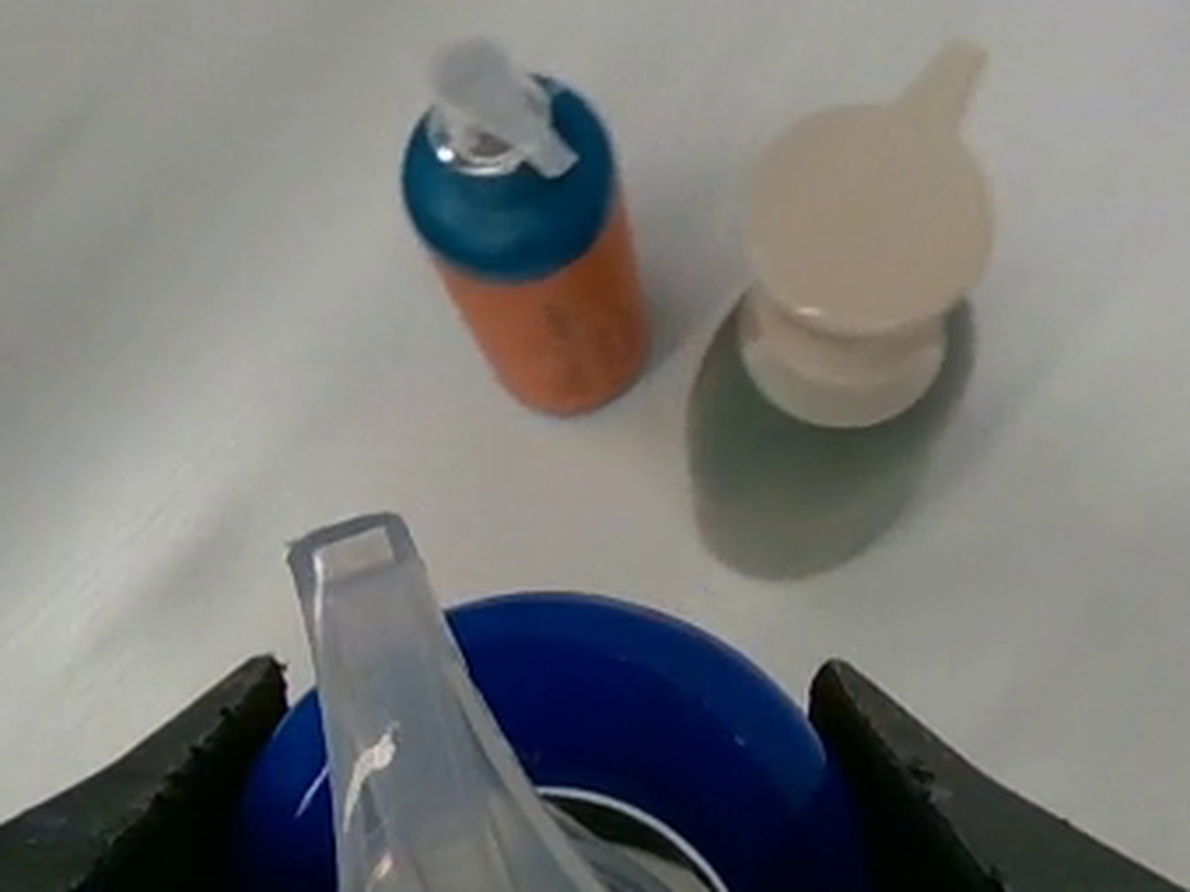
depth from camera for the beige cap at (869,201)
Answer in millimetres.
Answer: 261 millimetres.
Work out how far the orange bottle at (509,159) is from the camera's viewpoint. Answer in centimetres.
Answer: 32.0 centimetres.
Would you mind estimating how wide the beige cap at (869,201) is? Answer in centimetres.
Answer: 4.4 centimetres.
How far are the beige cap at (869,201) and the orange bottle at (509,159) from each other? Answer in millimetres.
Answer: 96 millimetres.
